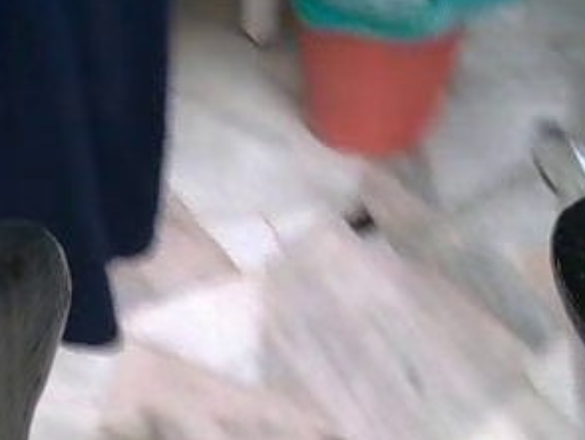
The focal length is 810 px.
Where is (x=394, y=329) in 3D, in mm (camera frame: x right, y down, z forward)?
(116, 129, 954)

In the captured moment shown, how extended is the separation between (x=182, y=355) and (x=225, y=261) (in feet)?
0.484

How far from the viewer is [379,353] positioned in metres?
0.932

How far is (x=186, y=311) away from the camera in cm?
95.4

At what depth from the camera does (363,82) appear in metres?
1.047

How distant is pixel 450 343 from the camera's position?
3.101 ft

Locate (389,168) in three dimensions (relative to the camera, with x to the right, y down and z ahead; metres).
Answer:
(0.128, -0.070, 1.136)

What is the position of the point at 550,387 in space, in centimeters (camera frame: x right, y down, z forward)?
(27.9, 18.5, 91.3)

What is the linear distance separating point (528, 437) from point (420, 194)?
0.359 metres

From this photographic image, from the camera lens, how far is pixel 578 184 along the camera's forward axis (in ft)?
2.270

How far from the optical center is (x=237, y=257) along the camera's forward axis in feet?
3.336

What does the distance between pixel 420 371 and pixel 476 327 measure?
0.093 meters

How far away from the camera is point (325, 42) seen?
3.391ft

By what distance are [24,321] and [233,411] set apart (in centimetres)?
81.5

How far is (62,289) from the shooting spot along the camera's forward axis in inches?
3.84

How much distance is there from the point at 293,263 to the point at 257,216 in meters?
0.093

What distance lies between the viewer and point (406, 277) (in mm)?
1006
